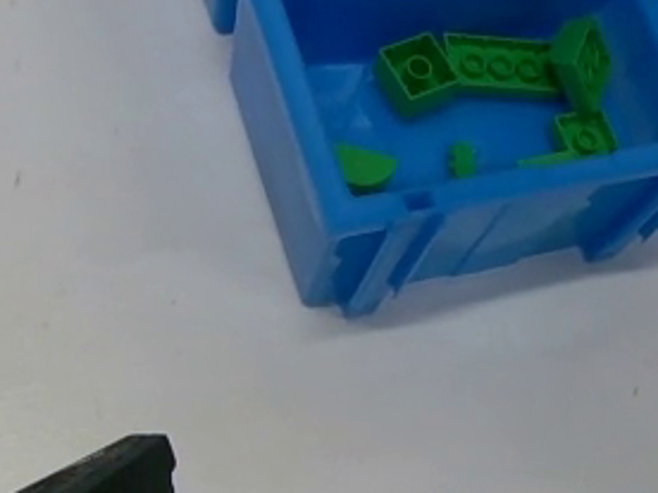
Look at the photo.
If the small green brick at column 497, row 65 and the tiny green brick at column 365, row 170 are sorted by x with reverse=True, which ends up last, the small green brick at column 497, row 65 or the tiny green brick at column 365, row 170?
the tiny green brick
If the image's left-right axis were reversed, which side of the small green brick at column 497, row 65 would the tiny green brick at column 365, row 170 be on: left or right?
right
